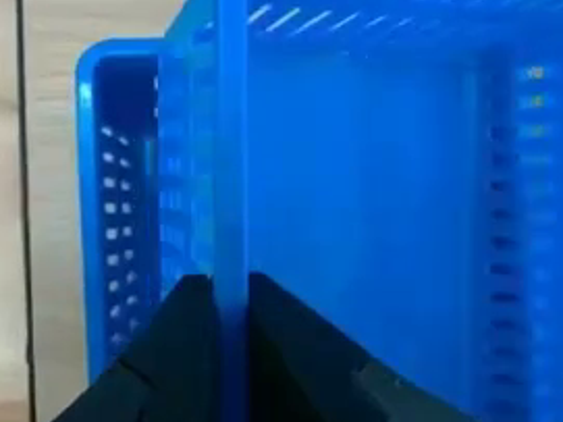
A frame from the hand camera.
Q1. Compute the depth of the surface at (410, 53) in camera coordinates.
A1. Around 17.2 centimetres.

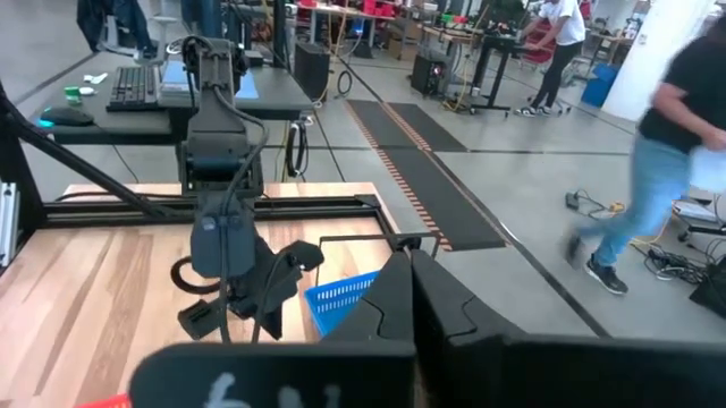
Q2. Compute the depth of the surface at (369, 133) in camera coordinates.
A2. Around 390.2 centimetres.

